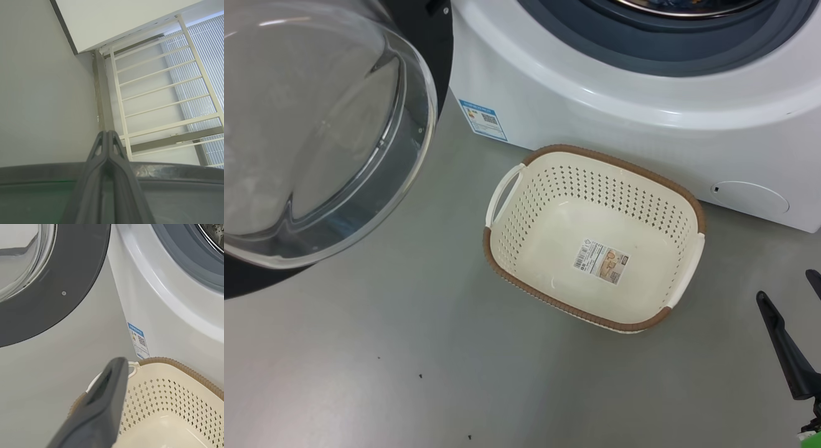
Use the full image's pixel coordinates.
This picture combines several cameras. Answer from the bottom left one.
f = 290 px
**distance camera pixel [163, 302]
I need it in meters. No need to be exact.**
0.51 meters

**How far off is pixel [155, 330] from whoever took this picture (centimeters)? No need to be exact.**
60 centimeters

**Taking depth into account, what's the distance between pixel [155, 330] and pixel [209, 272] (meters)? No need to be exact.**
0.22 meters

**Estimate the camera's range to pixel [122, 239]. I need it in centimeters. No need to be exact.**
52 centimeters

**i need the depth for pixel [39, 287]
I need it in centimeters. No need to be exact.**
50 centimeters

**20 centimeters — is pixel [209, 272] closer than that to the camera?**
nope

